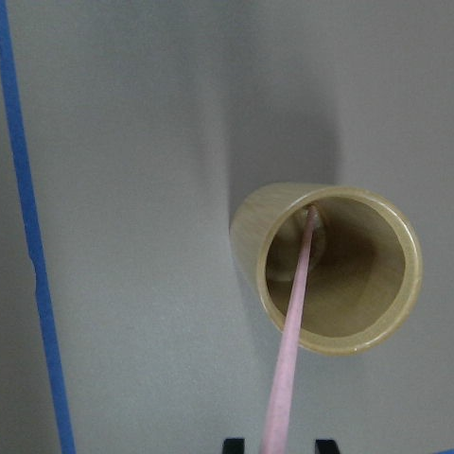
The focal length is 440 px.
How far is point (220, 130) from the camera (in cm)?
31.6
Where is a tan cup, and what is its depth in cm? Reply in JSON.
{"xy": [363, 284], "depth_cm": 24.9}
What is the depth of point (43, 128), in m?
0.299
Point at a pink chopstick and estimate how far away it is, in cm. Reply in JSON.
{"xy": [279, 404], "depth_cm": 16.3}
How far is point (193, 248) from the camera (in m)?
0.323
